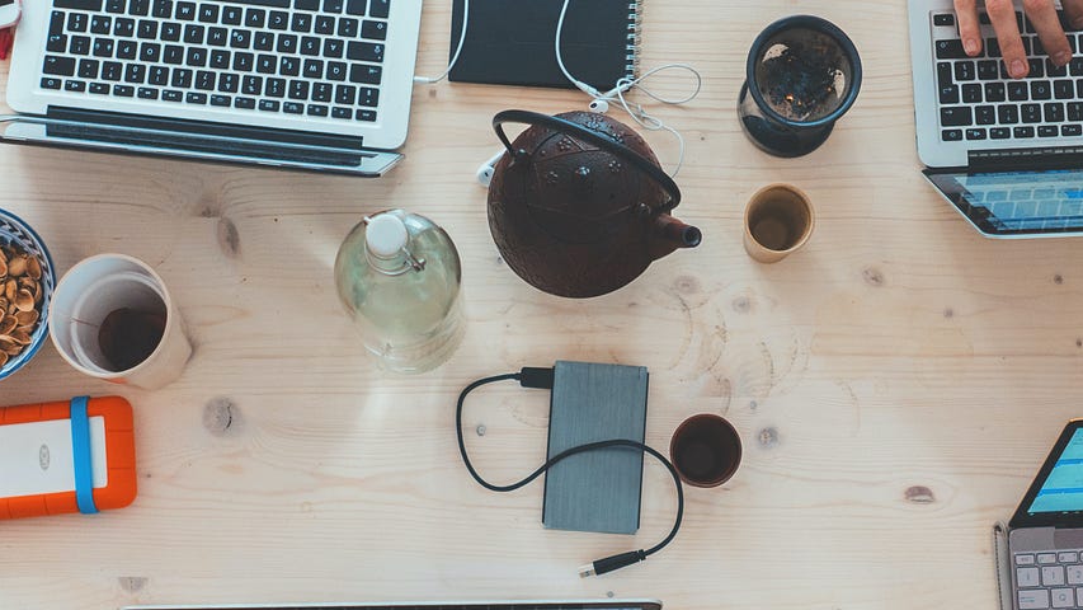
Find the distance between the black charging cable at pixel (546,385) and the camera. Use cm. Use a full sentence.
In this image, the depth of the black charging cable at pixel (546,385) is roughly 91.6 cm.
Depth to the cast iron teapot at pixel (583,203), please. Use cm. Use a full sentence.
In camera coordinates, the cast iron teapot at pixel (583,203) has a depth of 73.0 cm.
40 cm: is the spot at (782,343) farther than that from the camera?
yes
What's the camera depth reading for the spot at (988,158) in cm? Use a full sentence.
Along the camera's viewing axis, the spot at (988,158) is 93.0 cm out.
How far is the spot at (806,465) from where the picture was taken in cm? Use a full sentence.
Seen from the camera, the spot at (806,465) lies at a depth of 92.4 cm.
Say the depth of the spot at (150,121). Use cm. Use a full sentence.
From where the picture was taken, the spot at (150,121) is about 89.7 cm away.
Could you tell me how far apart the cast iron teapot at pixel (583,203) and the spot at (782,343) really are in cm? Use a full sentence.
The vector from the cast iron teapot at pixel (583,203) to the spot at (782,343) has a length of 26.9 cm.
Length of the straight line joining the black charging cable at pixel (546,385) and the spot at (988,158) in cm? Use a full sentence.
The spot at (988,158) lies at a distance from the black charging cable at pixel (546,385) of about 37.7 cm.
